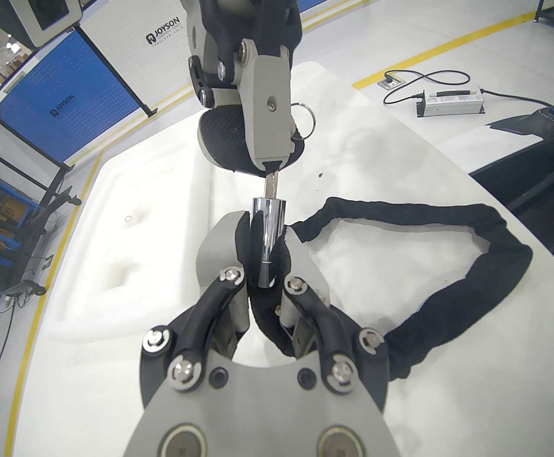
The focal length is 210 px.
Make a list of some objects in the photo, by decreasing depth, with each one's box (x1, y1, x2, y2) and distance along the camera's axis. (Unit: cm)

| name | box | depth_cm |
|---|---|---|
| blue pegboard panel | [0, 32, 139, 162] | 228.6 |
| white partition panel | [81, 0, 190, 108] | 211.0 |
| silver power adapter | [416, 86, 485, 117] | 88.4 |
| white foam tray | [43, 119, 212, 343] | 24.8 |

